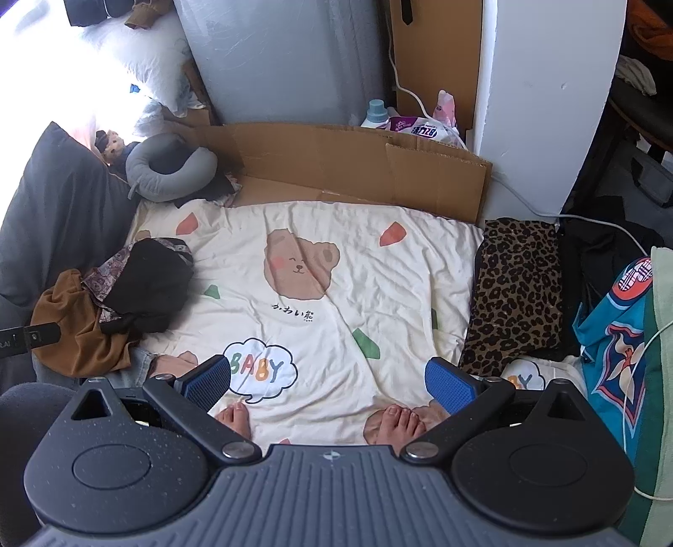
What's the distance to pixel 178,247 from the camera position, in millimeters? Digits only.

758

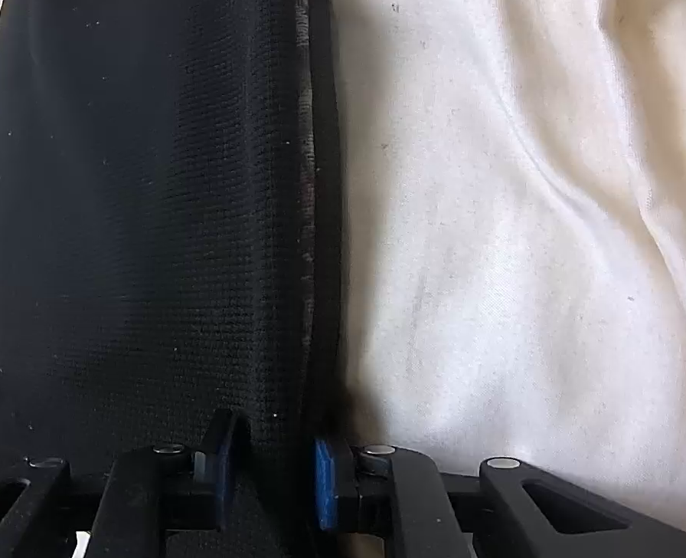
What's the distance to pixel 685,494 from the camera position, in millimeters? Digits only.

83

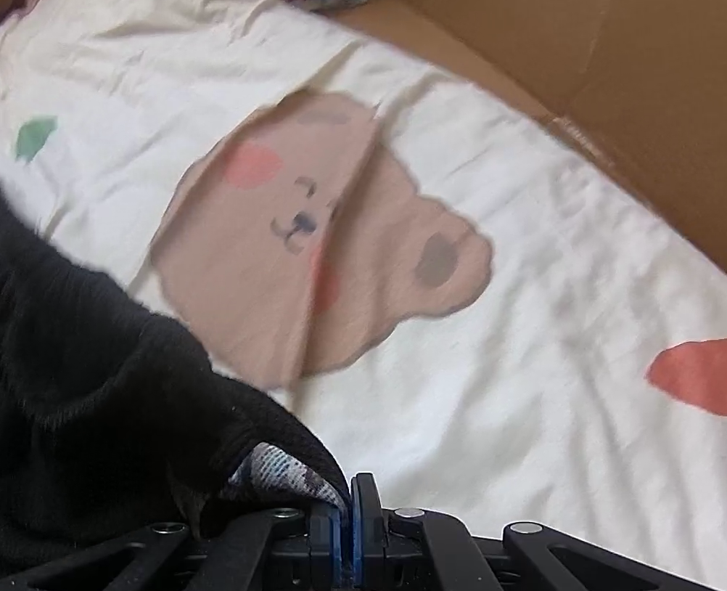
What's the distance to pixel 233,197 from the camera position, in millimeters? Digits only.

295

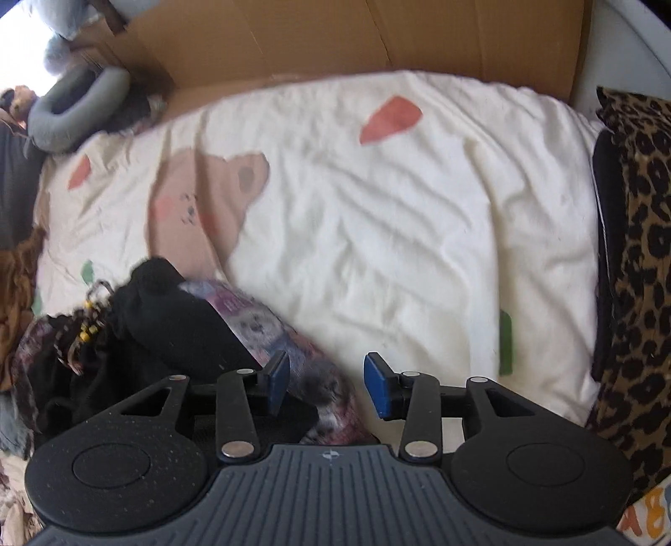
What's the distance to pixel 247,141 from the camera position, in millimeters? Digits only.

337

